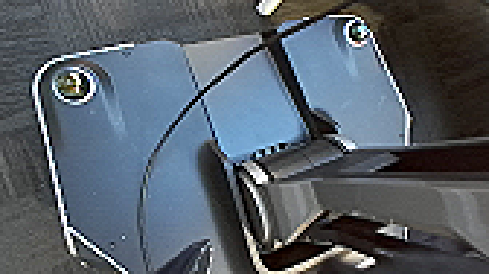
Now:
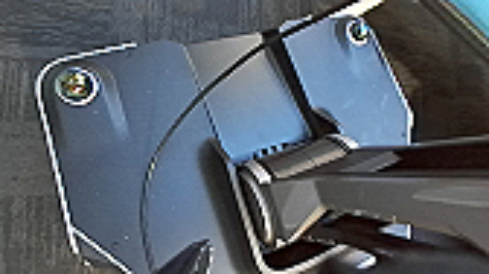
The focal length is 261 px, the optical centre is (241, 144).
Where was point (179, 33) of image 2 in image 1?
hidden
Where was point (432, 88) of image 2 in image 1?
[396, 17]
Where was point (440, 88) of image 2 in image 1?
[404, 15]
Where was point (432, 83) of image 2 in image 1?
[395, 11]
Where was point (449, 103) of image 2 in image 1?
[414, 27]
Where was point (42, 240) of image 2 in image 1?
out of view
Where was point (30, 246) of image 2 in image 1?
out of view
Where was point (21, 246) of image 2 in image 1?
out of view
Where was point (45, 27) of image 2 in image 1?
out of view
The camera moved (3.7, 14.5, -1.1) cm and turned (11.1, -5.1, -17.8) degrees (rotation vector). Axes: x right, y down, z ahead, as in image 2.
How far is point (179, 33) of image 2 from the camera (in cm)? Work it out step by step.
Same point in image 1: hidden, so can't triangulate
Estimated depth ≈ 72.6 cm
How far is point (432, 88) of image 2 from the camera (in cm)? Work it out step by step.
Same point in image 1: (396, 17)
Lens distortion: small
Corrected for the turn = (396, 17) rotated by (-11.1, 5.1, 17.8) degrees = (444, 124)
Parallax in y = 124 − 88 = 36 px
Pixels from centre = 124 − 144 = -20 px
Depth = (focal length × move down − pixels from centre × move ahead) / parallax = (261 × 14.5 − (-20) × (-1.1)) / 36 = (3784.5 − 22) / 36 = 3762.5 / 36 = 104.5 cm
